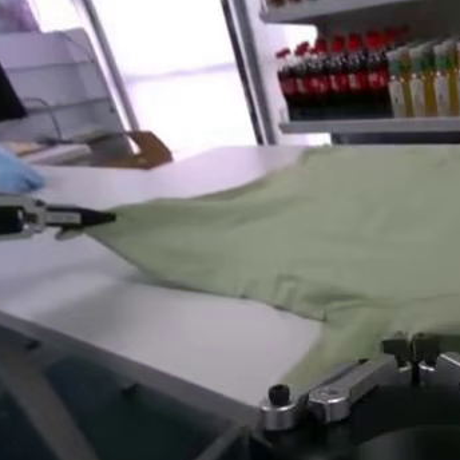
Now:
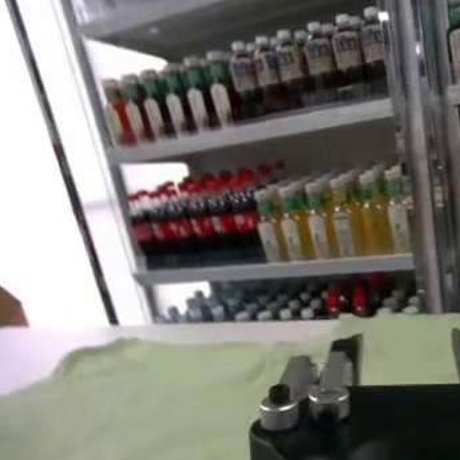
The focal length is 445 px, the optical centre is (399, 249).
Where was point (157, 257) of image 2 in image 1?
[298, 109]
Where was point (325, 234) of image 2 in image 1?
[448, 94]
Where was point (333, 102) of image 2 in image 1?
out of view
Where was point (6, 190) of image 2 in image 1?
[153, 49]
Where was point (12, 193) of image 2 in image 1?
[159, 52]
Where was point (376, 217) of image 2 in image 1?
out of view
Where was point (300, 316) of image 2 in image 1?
hidden
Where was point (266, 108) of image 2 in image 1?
out of view
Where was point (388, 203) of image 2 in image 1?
out of view
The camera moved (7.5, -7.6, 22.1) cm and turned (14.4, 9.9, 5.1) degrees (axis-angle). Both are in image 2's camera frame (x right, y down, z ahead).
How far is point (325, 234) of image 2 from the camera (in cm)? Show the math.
In image 1: (448, 94)
Lens distortion: small
Without the rotation = (448, 94) rotated by (-14.4, -9.9, -5.1) degrees = (362, 212)
Disparity in x = 362 - 325 = 37 px
Pixels from centre = 362 - 399 = -37 px
Depth = (focal length · move right - pixels from centre · move ahead) / disparity = (445 · 7.5 - (-37) · 22.1) / 37 = (3337.5 - (-817.7)) / 37 = 4155.2 / 37 = 112.3 cm
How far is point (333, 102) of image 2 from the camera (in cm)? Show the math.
In image 1: out of view, so can't triangulate
Depth ≈ 107.9 cm
